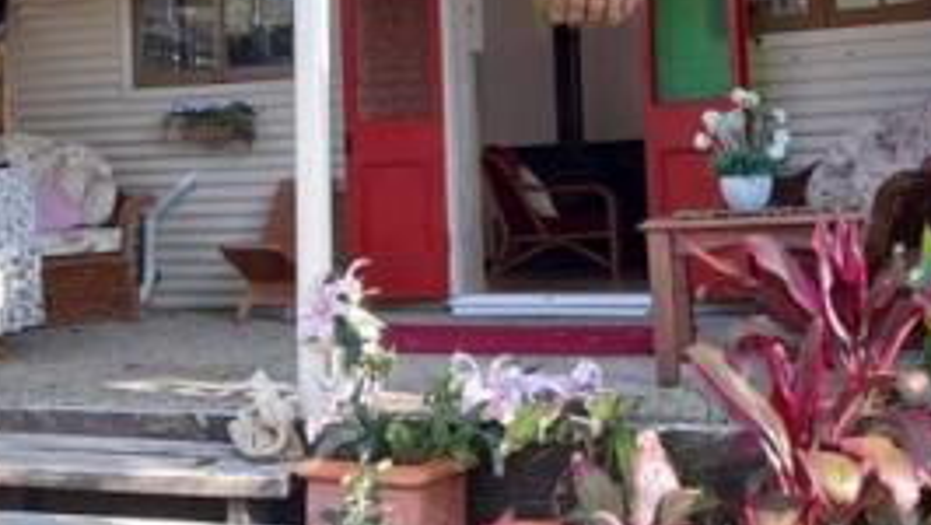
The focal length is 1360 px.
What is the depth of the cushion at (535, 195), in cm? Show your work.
Endpoints: (521, 163), (550, 220)
True size ≈ 34.2 cm
Apparent size = √((550 − 521)² + (220 − 163)²) = 64 px
Distance = focal length × true size / apparent size = 1360 × 34.2 / 64 = 726.8 cm
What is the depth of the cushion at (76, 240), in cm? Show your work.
Endpoints: (40, 243), (121, 238)
True size ≈ 37.2 cm
Apparent size = √((121 − 40)² + (243 − 238)²) = 81 px
Distance = focal length × true size / apparent size = 1360 × 37.2 / 81 = 624.6 cm
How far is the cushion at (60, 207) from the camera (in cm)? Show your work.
Endpoints: (48, 181), (48, 234)
True size ≈ 25.0 cm
Apparent size = 234 − 181 = 53 px
Distance = focal length × true size / apparent size = 1360 × 25.0 / 53 = 641.5 cm
